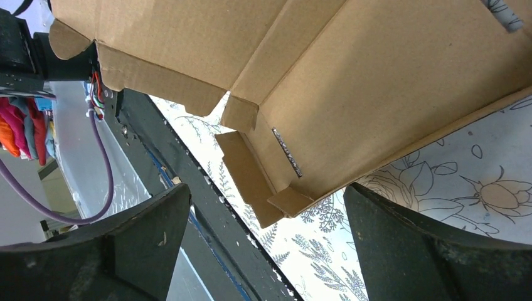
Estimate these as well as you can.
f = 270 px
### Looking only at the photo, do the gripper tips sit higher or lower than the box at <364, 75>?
In the photo, the gripper tips appear lower than the box at <364, 75>.

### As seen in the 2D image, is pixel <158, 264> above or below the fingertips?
In the 2D image, pixel <158, 264> is below the fingertips.

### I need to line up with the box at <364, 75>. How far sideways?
2.0 in right to line up with the box at <364, 75>.

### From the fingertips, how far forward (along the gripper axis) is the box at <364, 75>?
Close to 1.5 in.

